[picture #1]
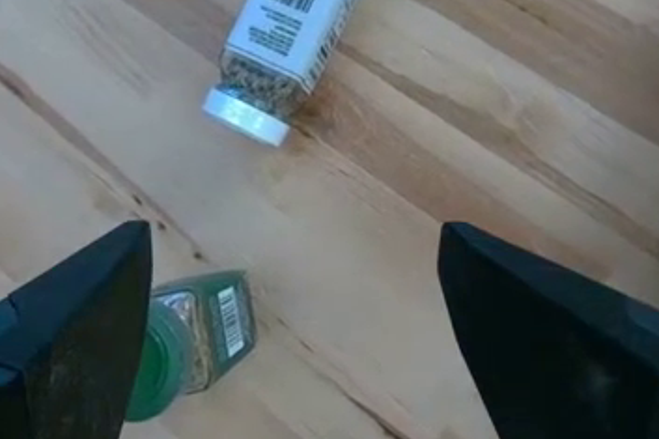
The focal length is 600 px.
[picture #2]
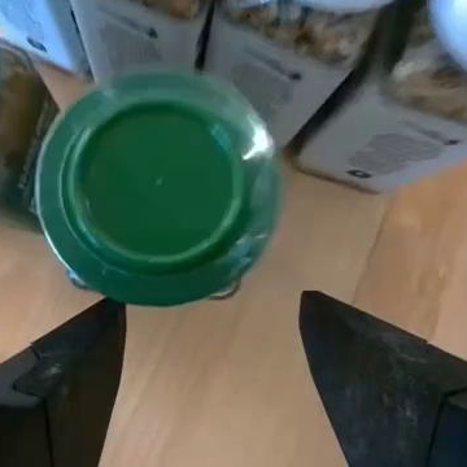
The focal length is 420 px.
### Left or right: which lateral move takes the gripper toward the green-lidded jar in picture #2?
Left.

